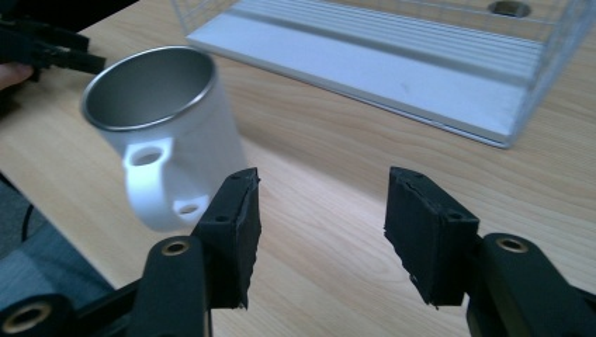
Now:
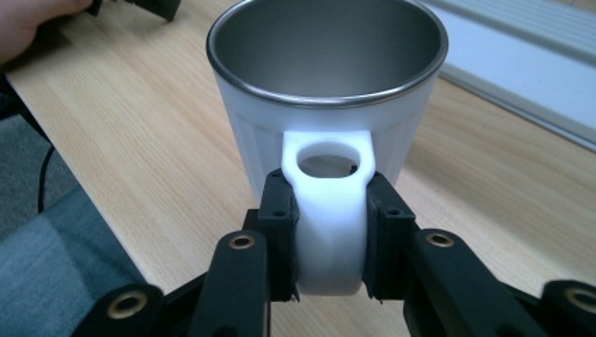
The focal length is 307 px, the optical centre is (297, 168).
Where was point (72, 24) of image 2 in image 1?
[21, 91]
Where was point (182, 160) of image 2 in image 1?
[110, 175]
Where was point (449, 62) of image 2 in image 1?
[302, 70]
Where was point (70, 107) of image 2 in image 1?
[24, 153]
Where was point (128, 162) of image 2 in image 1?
[70, 183]
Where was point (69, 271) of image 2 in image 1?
[42, 284]
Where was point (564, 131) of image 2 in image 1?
[381, 104]
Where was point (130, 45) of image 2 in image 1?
[69, 100]
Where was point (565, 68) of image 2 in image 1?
[384, 60]
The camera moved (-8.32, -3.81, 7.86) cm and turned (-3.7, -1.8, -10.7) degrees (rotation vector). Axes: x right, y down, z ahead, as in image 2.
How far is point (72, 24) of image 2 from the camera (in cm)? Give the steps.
Match in image 1: (21, 91)
Lens distortion: small
Corrected for the turn = (21, 91) rotated by (3.7, 1.8, 10.7) degrees = (52, 23)
Parallax in x = 52 - 72 = -20 px
Pixels from centre = 52 - 297 = -245 px
Depth = (focal length * move right - pixels from centre * move ahead) / parallax = (307 * (-8.32) - (-245) * 7.86) / (-20) = (-2554.24 - (-1925.7)) / (-20) = -628.54 / (-20) = 31.4 cm
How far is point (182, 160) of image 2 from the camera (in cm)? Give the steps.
Match in image 1: (110, 175)
Lens distortion: small
Corrected for the turn = (110, 175) rotated by (3.7, 1.8, 10.7) degrees = (126, 122)
Parallax in x = 126 - 182 = -56 px
Pixels from centre = 126 - 297 = -171 px
Depth = (focal length * move right - pixels from centre * move ahead) / parallax = (307 * (-8.32) - (-171) * 7.86) / (-56) = (-2554.24 - (-1344.06)) / (-56) = -1210.18 / (-56) = 21.6 cm
